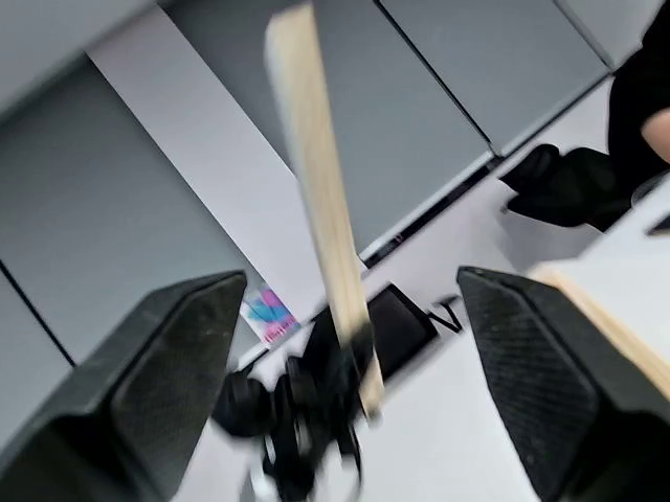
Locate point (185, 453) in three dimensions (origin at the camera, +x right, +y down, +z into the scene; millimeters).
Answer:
(-34, 41, 70)

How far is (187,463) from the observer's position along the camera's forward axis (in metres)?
0.072

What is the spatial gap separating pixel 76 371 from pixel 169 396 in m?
0.016

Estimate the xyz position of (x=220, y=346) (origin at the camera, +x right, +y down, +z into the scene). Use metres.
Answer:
(-0.031, 0.020, 0.082)

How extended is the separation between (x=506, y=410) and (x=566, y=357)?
0.026 meters

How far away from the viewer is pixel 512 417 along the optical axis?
7.4 centimetres

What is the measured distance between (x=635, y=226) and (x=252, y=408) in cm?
79.9

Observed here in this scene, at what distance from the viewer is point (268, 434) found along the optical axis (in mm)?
208

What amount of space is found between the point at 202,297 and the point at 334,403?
166 mm

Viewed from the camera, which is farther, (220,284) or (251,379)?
(251,379)

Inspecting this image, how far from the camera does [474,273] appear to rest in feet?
0.298

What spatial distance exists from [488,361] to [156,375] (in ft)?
0.253

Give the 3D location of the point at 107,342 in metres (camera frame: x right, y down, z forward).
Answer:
(-0.044, 0.014, 0.061)

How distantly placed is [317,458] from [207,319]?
189mm

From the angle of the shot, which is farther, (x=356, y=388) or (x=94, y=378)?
(x=356, y=388)

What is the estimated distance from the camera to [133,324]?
0.209ft

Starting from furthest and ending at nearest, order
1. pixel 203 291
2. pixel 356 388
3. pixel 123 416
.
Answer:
pixel 356 388, pixel 203 291, pixel 123 416

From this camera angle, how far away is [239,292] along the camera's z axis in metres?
0.092

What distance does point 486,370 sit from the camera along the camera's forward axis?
3.33 inches

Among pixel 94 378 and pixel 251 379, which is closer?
pixel 94 378

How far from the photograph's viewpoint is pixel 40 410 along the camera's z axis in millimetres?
49

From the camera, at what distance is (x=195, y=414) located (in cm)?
7.2

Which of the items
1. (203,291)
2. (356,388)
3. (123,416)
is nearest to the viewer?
(123,416)
